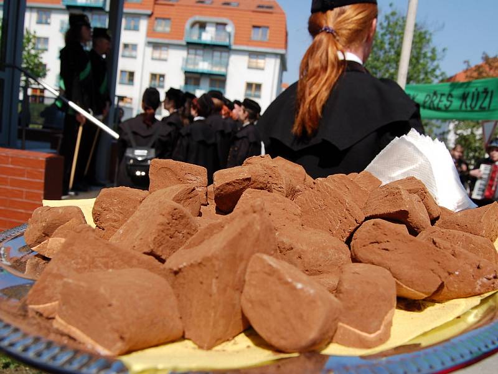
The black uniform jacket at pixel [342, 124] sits 2.17 m from the camera.
